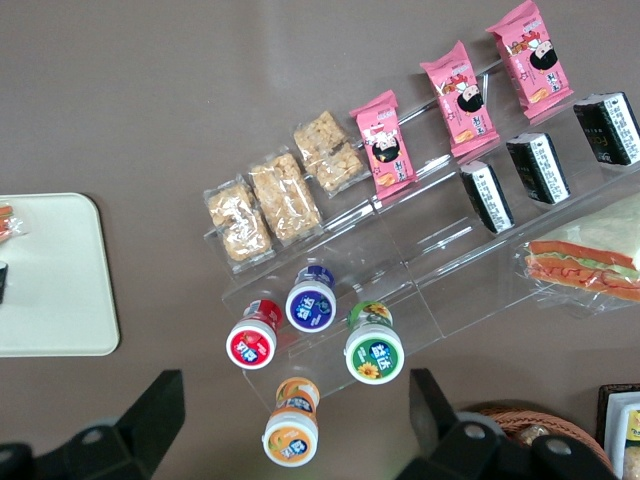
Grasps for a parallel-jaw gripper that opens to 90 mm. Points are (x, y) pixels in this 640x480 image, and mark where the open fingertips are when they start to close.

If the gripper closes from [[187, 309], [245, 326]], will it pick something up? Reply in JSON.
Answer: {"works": false, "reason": "finger_hits_object"}

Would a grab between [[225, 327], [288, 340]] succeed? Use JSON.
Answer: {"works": true}

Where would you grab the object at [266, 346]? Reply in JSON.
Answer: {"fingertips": [[227, 321], [284, 347]]}

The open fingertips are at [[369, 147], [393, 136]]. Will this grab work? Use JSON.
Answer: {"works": false, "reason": "too_narrow"}

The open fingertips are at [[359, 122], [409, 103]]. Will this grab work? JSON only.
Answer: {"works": false, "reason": "finger_hits_object"}

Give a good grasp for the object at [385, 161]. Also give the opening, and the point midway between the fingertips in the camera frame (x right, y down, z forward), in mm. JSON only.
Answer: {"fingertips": [[358, 158], [408, 140]], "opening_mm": 67, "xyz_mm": [77, -119, 506]}

